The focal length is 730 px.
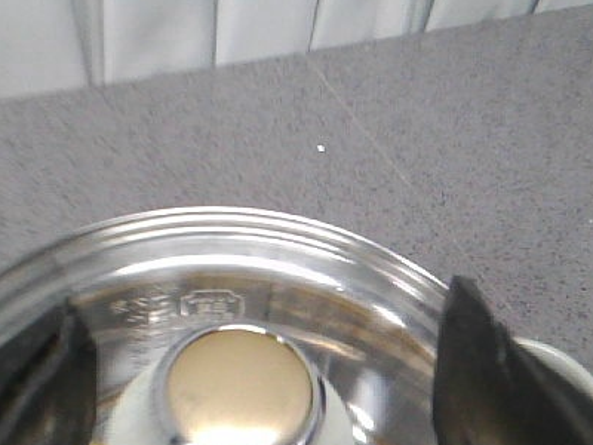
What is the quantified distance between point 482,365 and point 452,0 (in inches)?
25.49

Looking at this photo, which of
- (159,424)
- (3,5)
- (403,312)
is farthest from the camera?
(3,5)

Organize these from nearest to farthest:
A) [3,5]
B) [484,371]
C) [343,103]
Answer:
[484,371] < [3,5] < [343,103]

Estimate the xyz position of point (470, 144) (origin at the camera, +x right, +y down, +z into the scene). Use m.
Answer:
(0.140, -0.063, 0.587)

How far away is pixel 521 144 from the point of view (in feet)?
1.95

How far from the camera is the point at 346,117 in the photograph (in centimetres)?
59.3

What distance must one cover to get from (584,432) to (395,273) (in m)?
0.21

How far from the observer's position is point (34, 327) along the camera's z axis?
0.330ft

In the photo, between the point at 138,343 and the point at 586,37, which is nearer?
the point at 138,343

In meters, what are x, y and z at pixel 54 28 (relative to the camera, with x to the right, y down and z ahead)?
(-0.178, -0.142, 0.528)

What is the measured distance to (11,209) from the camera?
1.565 ft

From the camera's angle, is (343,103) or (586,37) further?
(586,37)

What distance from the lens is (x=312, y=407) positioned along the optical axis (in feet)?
0.61

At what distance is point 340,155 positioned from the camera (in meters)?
0.56

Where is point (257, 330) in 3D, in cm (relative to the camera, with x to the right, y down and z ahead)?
(-1.1, 2.9, 19.8)

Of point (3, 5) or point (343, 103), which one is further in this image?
point (343, 103)

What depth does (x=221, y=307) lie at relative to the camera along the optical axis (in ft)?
1.02

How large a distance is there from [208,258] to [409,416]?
10.3 centimetres

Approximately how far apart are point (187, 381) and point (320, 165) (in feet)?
1.23

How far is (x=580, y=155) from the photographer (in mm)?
593

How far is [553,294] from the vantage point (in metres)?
0.48

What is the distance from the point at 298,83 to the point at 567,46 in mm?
284

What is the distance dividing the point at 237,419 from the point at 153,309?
5.12 inches
